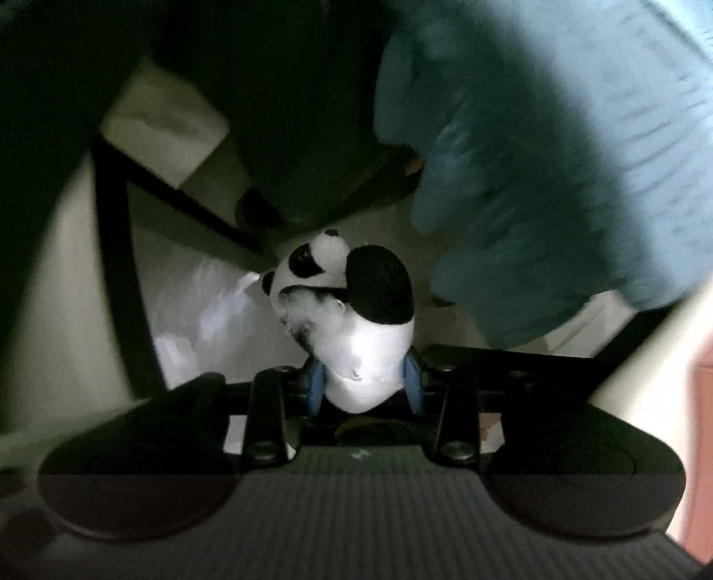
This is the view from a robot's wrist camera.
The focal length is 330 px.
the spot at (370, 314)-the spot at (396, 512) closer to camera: The spot at (396, 512)
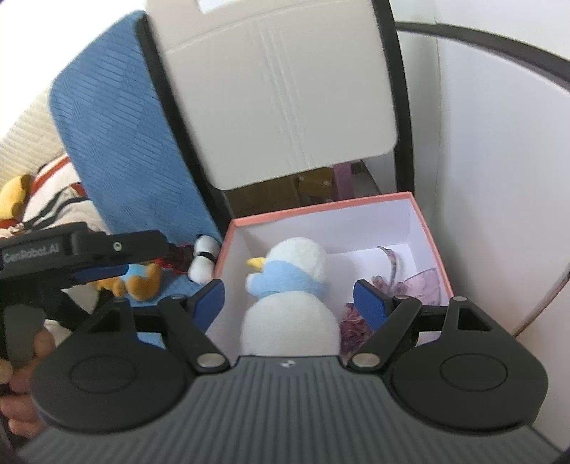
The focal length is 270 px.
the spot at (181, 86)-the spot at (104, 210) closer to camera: The spot at (181, 86)
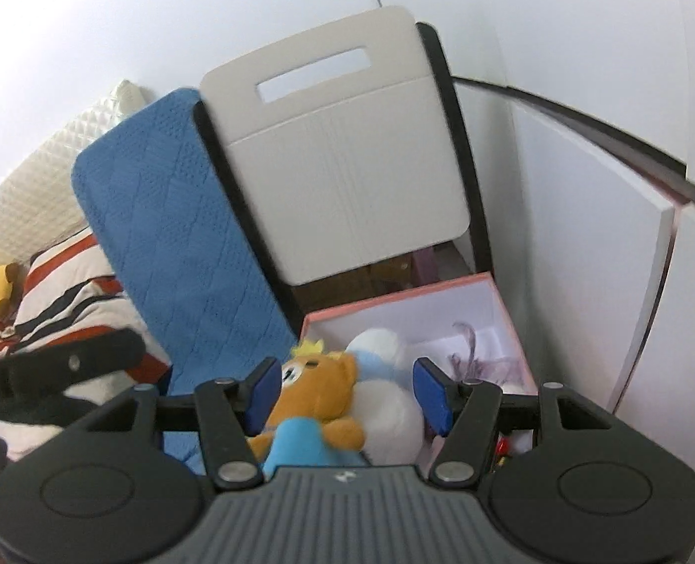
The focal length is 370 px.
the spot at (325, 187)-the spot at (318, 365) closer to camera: The spot at (318, 365)
